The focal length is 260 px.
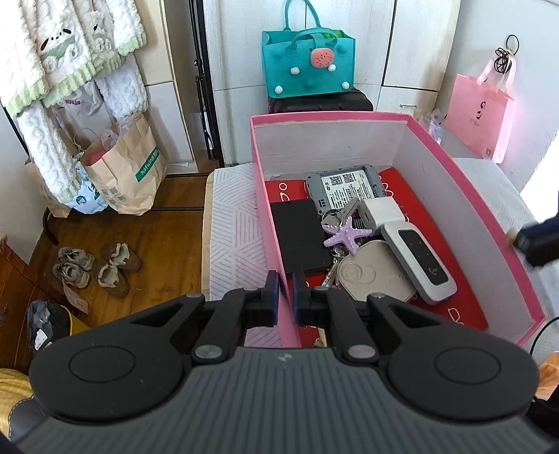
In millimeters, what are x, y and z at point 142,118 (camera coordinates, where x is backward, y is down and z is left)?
(-893, -393, 571)

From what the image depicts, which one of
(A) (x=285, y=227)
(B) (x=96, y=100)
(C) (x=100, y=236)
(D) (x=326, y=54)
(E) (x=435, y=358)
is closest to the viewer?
(E) (x=435, y=358)

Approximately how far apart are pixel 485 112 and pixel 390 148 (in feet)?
2.546

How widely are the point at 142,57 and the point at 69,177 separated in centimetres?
57.2

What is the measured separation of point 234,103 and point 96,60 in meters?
0.576

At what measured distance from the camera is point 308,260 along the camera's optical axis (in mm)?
253

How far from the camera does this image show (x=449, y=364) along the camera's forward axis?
48 millimetres

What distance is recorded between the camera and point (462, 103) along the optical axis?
811 millimetres

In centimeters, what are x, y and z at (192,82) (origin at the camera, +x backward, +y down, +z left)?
(-107.4, -63.4, 43.3)

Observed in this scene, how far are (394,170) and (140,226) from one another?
1.150m

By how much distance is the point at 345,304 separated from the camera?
86 mm

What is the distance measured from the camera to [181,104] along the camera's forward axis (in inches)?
40.80

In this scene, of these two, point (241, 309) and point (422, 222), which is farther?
point (422, 222)

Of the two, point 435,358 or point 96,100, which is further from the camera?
point 96,100

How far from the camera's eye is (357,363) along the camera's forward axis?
55 millimetres

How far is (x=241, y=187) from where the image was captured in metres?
0.346

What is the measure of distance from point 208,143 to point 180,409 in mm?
1333

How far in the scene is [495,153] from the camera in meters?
0.694

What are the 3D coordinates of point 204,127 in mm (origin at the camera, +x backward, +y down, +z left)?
(-1188, -432, 387)

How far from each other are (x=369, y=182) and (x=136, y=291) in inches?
39.59

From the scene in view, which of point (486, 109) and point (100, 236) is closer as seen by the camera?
point (486, 109)

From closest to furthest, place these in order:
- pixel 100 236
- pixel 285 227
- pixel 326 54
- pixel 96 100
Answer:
pixel 285 227
pixel 326 54
pixel 96 100
pixel 100 236

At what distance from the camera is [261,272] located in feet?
0.868
